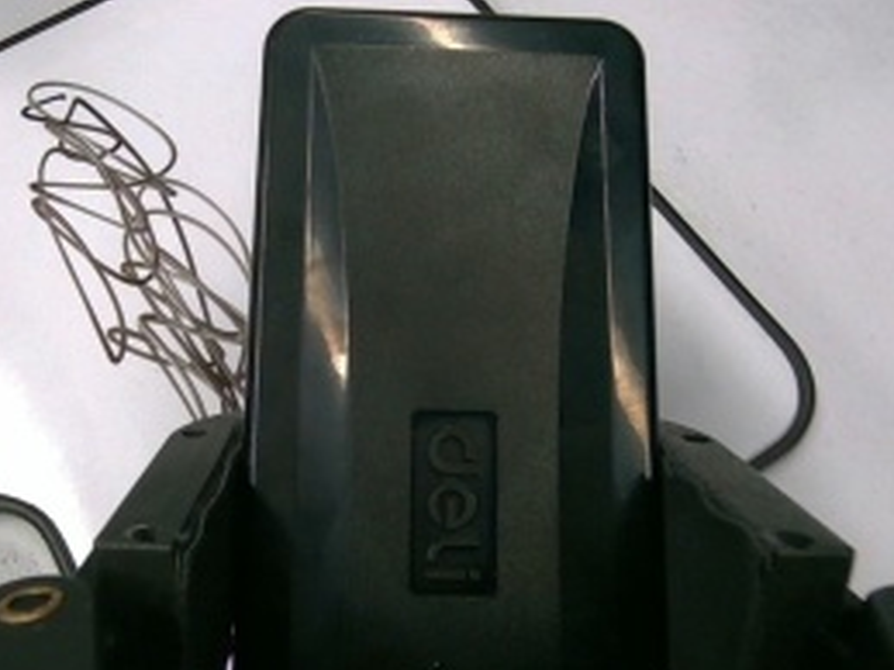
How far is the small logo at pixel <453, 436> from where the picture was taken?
7.8 cm
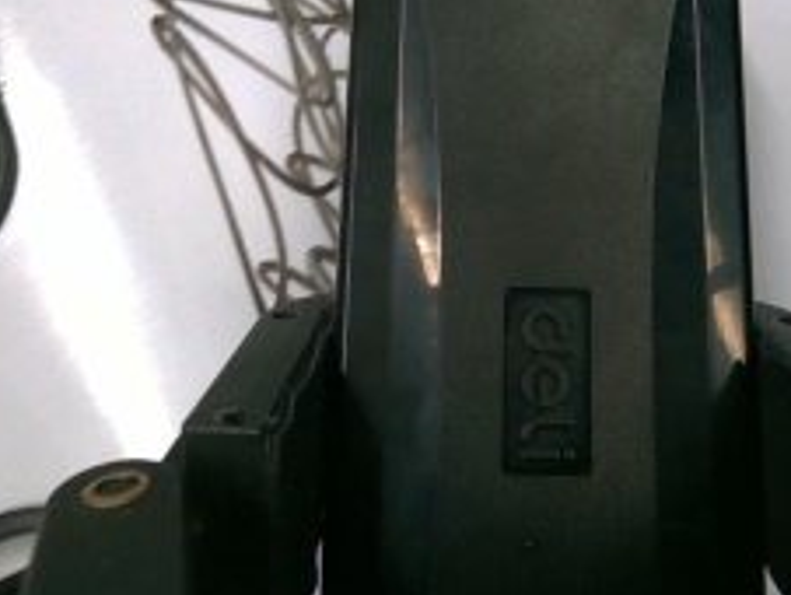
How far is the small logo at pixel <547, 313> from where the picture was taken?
7.8 cm
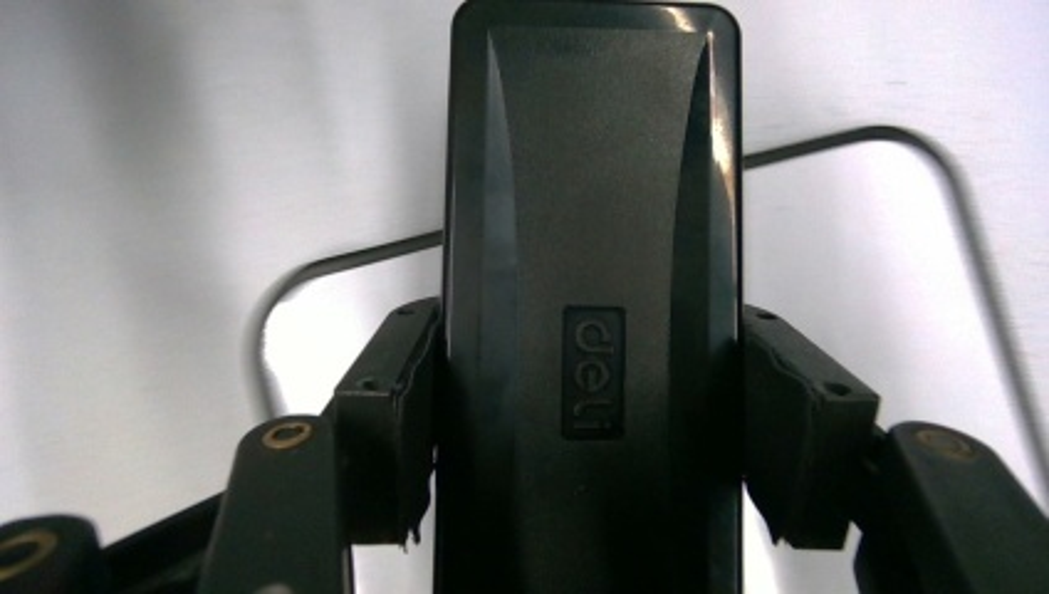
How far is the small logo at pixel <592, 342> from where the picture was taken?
7.6 cm
